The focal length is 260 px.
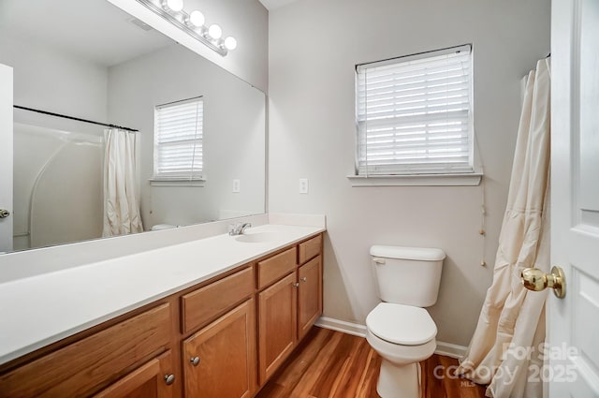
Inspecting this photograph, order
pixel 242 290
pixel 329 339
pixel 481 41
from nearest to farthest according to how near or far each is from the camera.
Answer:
pixel 242 290, pixel 481 41, pixel 329 339

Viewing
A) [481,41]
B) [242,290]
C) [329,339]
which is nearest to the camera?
[242,290]

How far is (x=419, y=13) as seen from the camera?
5.82ft

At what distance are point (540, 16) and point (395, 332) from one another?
1.95 m

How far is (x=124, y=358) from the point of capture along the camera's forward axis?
722 millimetres

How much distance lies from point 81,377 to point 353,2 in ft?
8.16

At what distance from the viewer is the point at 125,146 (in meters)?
1.25

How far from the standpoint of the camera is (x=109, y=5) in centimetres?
117

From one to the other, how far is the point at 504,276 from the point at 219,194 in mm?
1800

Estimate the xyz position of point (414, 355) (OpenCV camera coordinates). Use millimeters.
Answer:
(542, 739, 1241)

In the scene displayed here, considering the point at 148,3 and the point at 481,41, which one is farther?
the point at 481,41

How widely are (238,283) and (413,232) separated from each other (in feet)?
4.12

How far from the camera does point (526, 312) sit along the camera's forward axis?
132 cm

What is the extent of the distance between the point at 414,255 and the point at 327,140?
104cm

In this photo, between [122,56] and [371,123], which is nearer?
[122,56]

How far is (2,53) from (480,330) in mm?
2489

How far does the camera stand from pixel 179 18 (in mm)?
1459

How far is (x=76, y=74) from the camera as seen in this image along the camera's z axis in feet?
3.51

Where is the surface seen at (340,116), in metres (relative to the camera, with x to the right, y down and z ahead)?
(0.31, -0.63, 2.01)

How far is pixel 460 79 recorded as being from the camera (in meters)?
1.71

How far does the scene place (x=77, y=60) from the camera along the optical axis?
42.2 inches

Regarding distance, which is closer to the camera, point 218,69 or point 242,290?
point 242,290

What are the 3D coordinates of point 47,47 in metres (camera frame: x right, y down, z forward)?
(-0.95, -0.57, 0.98)
